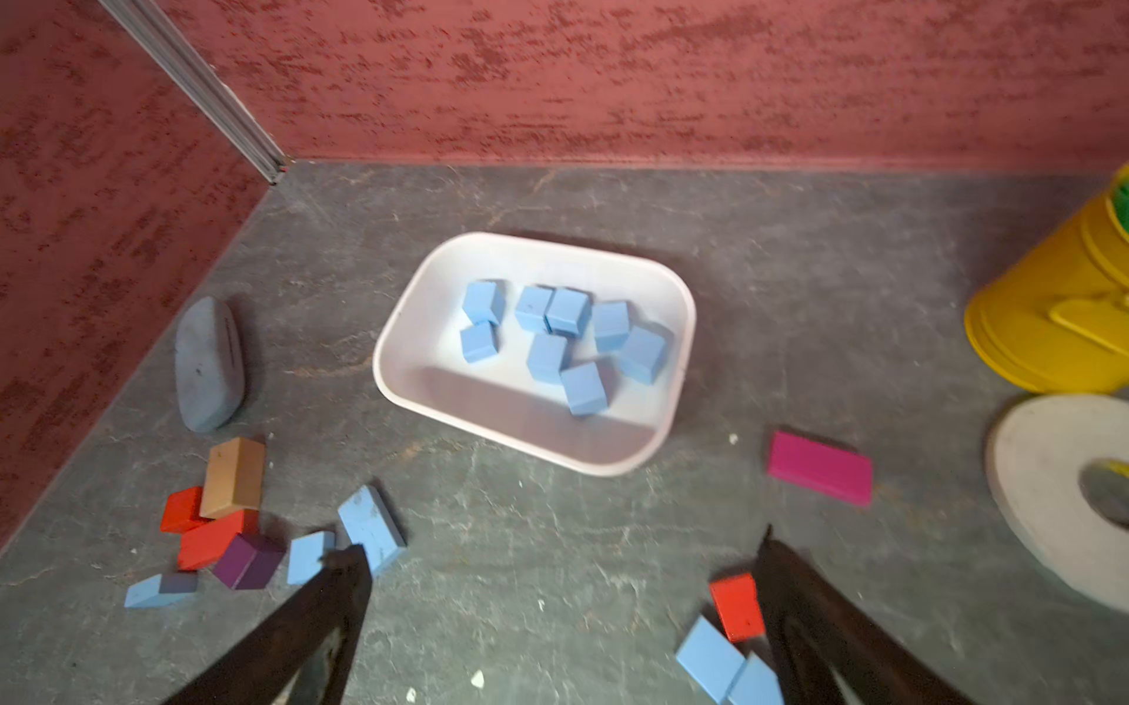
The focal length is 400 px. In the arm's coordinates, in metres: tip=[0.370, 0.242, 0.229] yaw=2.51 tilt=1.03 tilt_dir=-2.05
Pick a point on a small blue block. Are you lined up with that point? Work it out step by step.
Small blue block: pixel (711, 659)
Spot straight below the gripper: (630, 593)
Error right in the image: about 0.047 m
Error up in the image: about -0.032 m
Image right, in the arm's axes = (cos(yaw), sin(yaw)) = (cos(2.51), sin(2.51)) = (-0.807, 0.590)
Image up, in the arm's axes = (-sin(yaw), cos(yaw)) = (-0.590, -0.807)
Move = error right * image right + error up * image up = 0.047 * (-0.807, 0.590) + (-0.032) * (-0.590, -0.807) = (-0.019, 0.054) m
Target = tip + move = (0.370, 0.242) + (-0.019, 0.054) = (0.351, 0.296) m
Distance to move = sqrt((-0.019)^2 + 0.054^2) = 0.057 m
Lined up (within 0.02 m)? 0.057 >= 0.02, so no
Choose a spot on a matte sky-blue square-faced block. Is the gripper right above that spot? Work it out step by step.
Matte sky-blue square-faced block: pixel (484, 304)
Spot straight below the gripper: (630, 593)
Error right in the image: about -0.114 m
Error up in the image: about 0.217 m
Image right, in the arm's axes = (cos(yaw), sin(yaw)) = (cos(2.51), sin(2.51)) = (-0.807, 0.590)
Image up, in the arm's axes = (-sin(yaw), cos(yaw)) = (-0.590, -0.807)
Move = error right * image right + error up * image up = -0.114 * (-0.807, 0.590) + 0.217 * (-0.590, -0.807) = (-0.036, -0.242) m
Target = tip + move = (0.370, 0.242) + (-0.036, -0.242) = (0.334, 0.000) m
Distance to move = sqrt((-0.036)^2 + (-0.242)^2) = 0.245 m
Lined up (within 0.02 m)? 0.245 >= 0.02, so no
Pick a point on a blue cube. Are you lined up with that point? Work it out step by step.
Blue cube: pixel (644, 346)
Spot straight below the gripper: (630, 593)
Error right in the image: about 0.028 m
Error up in the image: about 0.160 m
Image right, in the arm's axes = (cos(yaw), sin(yaw)) = (cos(2.51), sin(2.51)) = (-0.807, 0.590)
Image up, in the arm's axes = (-sin(yaw), cos(yaw)) = (-0.590, -0.807)
Move = error right * image right + error up * image up = 0.028 * (-0.807, 0.590) + 0.160 * (-0.590, -0.807) = (-0.117, -0.113) m
Target = tip + move = (0.370, 0.242) + (-0.117, -0.113) = (0.253, 0.129) m
Distance to move = sqrt((-0.117)^2 + (-0.113)^2) = 0.163 m
Lined up (within 0.02 m)? 0.163 >= 0.02, so no
